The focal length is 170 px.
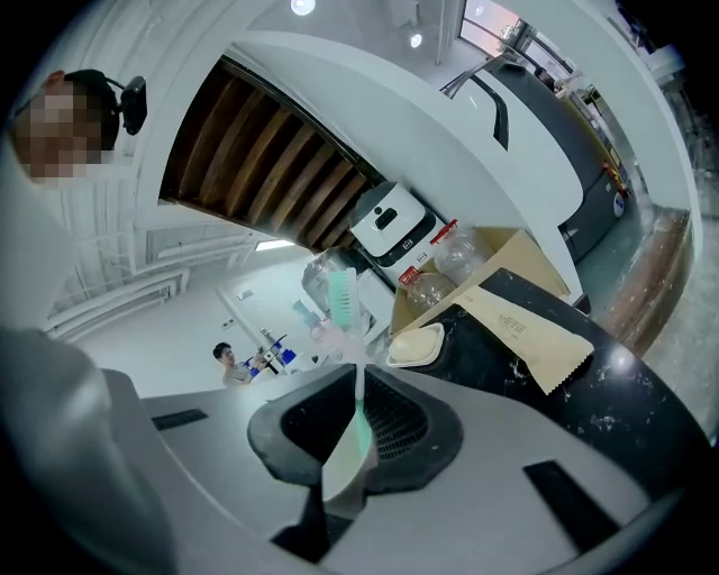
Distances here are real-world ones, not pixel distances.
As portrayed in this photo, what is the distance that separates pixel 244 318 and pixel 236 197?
5.788 ft

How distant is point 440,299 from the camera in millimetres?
771

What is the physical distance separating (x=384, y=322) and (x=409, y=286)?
277 mm

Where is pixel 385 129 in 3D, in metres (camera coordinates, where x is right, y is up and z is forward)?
(0.120, 0.734, 0.650)

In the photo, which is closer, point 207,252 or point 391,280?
point 391,280

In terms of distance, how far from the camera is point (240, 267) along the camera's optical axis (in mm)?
2752

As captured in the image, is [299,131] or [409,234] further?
[299,131]

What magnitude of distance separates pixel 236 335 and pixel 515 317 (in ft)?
9.122

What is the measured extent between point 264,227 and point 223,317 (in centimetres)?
144.2

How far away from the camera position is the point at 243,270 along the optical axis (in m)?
2.774

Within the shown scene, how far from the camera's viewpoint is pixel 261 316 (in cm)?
252.4

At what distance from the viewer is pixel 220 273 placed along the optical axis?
2374 millimetres

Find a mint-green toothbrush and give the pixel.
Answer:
(357, 394)

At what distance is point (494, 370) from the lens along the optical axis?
0.125m

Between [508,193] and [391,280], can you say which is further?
[391,280]

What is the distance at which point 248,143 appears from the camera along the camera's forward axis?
1.097 meters

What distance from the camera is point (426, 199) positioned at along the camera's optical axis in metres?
1.178

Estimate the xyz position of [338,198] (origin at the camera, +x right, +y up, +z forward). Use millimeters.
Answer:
(-282, 1073, 2025)
